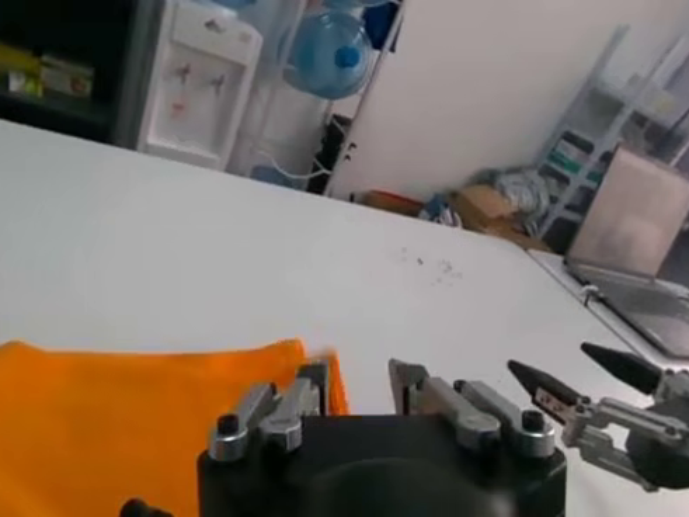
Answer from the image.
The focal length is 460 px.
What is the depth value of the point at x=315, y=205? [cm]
68.9cm
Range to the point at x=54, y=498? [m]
0.230m
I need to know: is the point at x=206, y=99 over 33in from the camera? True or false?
true
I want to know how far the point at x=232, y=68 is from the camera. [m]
1.443m
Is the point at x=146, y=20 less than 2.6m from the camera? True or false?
true
